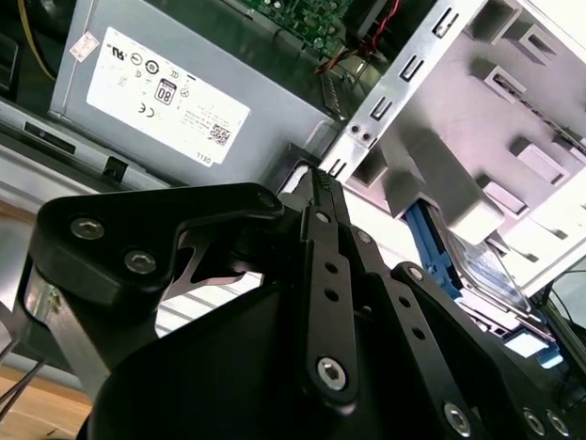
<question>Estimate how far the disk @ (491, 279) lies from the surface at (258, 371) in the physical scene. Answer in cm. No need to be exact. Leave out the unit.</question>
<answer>28</answer>
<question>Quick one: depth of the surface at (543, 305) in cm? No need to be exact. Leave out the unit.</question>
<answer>114</answer>
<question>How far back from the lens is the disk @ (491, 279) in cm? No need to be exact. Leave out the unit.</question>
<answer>30</answer>
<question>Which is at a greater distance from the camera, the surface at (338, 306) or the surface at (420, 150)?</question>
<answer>surface at (420, 150)</answer>
